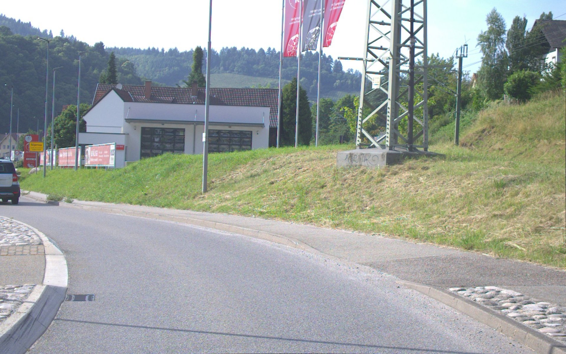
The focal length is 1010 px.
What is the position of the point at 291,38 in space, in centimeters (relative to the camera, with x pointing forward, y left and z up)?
(4020, -42, 533)

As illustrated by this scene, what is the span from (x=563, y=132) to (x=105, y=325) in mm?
60984

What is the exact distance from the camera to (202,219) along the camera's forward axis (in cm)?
2426

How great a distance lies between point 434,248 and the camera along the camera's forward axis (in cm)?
1573

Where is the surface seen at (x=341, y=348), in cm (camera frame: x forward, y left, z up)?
(800, -48, -137)

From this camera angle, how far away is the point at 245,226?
21.3 meters

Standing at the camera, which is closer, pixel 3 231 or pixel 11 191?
pixel 3 231

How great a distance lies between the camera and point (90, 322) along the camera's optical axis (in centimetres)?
900

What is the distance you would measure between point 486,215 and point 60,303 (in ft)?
31.3

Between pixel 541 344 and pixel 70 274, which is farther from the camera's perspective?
pixel 70 274

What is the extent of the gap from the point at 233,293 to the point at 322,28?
94.1 ft

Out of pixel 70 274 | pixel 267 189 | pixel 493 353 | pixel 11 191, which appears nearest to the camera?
pixel 493 353

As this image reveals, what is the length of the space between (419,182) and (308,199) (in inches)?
120

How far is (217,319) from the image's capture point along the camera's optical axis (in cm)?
926

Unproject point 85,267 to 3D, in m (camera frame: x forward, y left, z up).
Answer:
(13.50, 2.61, -1.25)

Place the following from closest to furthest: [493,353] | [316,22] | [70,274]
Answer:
1. [493,353]
2. [70,274]
3. [316,22]

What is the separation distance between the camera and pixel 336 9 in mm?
36435

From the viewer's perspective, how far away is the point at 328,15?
38.6 m

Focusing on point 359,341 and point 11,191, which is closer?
point 359,341

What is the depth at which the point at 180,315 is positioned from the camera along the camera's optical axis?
30.8ft

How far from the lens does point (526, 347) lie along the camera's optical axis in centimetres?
799

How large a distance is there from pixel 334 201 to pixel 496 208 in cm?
630

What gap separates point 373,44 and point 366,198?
16.1 ft
